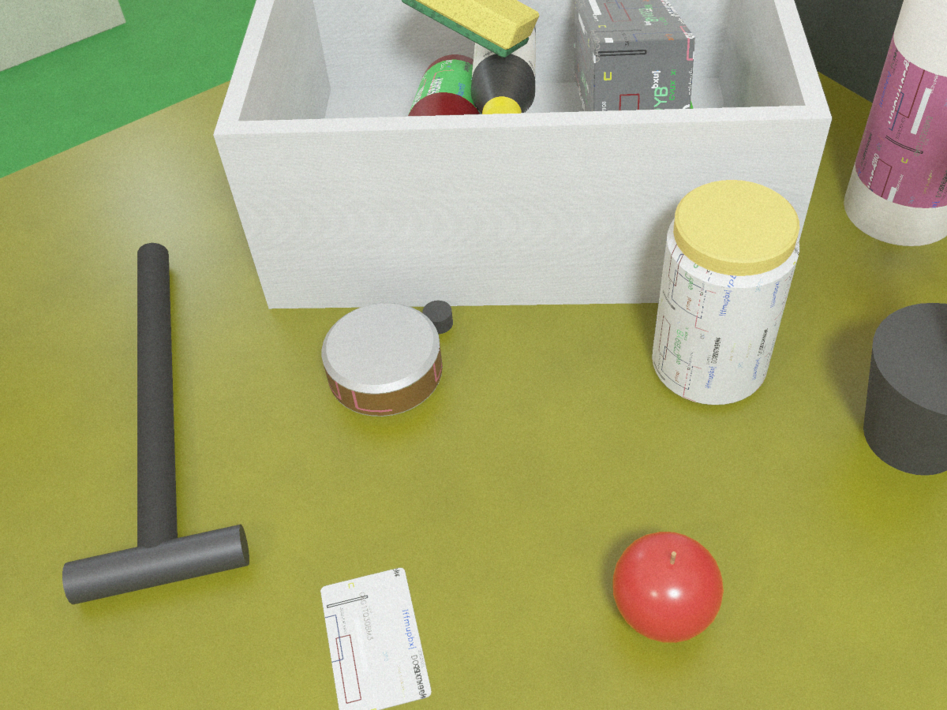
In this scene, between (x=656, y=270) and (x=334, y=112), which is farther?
(x=334, y=112)

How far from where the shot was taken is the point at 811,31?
3.599 feet

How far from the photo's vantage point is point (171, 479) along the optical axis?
0.665m

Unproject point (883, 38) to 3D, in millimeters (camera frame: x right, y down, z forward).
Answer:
(423, -327, 1023)

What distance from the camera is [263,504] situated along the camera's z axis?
0.669m

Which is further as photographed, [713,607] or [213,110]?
[213,110]

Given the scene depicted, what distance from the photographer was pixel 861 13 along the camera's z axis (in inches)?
40.56

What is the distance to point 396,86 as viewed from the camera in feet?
3.150

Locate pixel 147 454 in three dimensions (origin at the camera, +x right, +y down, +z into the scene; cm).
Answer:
(-22.0, 6.7, 67.0)

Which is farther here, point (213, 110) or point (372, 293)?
point (213, 110)

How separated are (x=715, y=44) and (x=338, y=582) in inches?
23.66

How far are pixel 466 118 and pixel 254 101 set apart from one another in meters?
0.161

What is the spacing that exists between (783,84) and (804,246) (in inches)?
5.95

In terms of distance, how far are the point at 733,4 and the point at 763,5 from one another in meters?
0.121

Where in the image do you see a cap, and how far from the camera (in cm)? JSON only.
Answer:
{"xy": [439, 315], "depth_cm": 75.1}

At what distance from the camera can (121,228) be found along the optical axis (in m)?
0.857

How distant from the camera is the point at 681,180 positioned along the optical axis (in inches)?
26.45

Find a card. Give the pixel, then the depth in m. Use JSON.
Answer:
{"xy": [374, 642], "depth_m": 0.601}

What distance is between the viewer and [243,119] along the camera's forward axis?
67.6 cm
